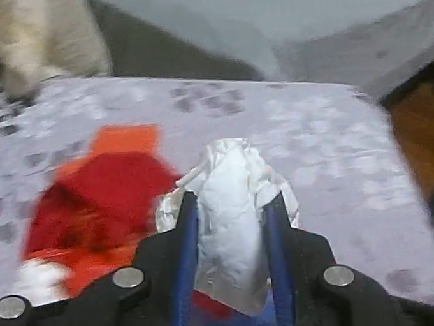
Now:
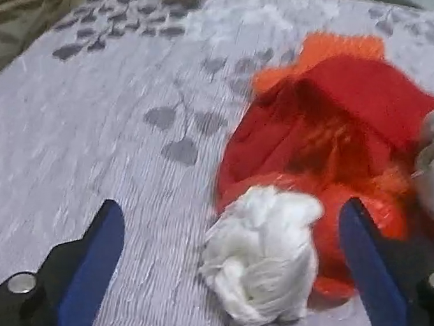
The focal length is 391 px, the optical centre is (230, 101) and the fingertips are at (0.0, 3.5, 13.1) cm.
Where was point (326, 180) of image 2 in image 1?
[84, 251]
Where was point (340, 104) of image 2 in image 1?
[89, 198]
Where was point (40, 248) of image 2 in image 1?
out of view
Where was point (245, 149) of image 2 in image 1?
[37, 231]
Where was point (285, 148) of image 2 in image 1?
[57, 230]
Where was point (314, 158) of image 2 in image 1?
[77, 236]
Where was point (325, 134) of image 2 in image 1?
[84, 218]
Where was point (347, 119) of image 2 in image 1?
[97, 207]
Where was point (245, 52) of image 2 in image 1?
[60, 145]
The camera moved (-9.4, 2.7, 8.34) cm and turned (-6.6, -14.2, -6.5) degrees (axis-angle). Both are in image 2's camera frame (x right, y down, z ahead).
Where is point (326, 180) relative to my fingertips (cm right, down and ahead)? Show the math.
In image 1: (84, 251)
Lens distortion: too large to triangulate
Estimated depth ≈ 18.2 cm
Right of the camera ≈ 4.6 cm
Down from the camera ≈ 3.8 cm
Offset = (right, down, depth) − fingertips = (4.6, 3.8, 18.2) − (0.0, 3.5, 13.1) = (4.6, 0.3, 5.1) cm
Between the fingers? no
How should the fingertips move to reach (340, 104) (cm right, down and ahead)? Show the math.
In image 1: (89, 198)
Lens distortion: too large to triangulate
Estimated depth ≈ 19.0 cm
Right of the camera ≈ 5.5 cm
Down from the camera ≈ 0.2 cm
Offset = (right, down, depth) − fingertips = (5.5, 0.2, 19.0) − (0.0, 3.5, 13.1) = (5.5, -3.3, 5.9) cm
Between the fingers? no
